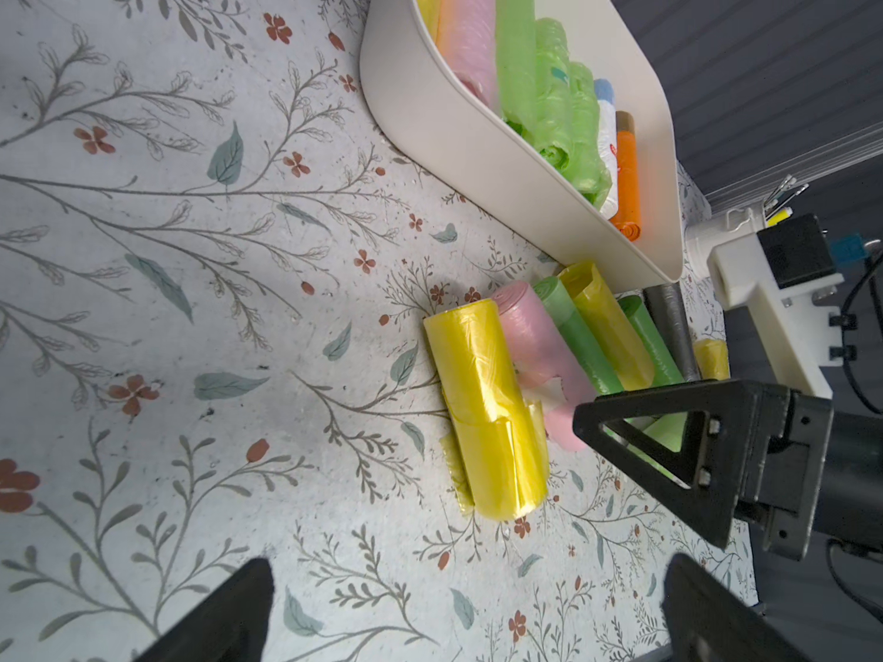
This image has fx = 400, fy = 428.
[request] Would a sideways shift to the camera's right take the gripper away from or toward the pink roll located at (542, 356)?
[reply] toward
[request] If the image gets a direction arrow showing which way the pink roll located at (542, 356) must move to reach the gripper, does it point right or left?
[reply] left
[request] With y growing downward, would a filter keeping objects whose y is smaller than the y of the green roll located at (554, 91) keep the pink roll located at (542, 356)?
[reply] no
[request] Tearing strips off a print of this image starting at its bottom, which of the pink roll located at (542, 356) or the green roll located at (554, 91) is torn away first?
[reply] the pink roll
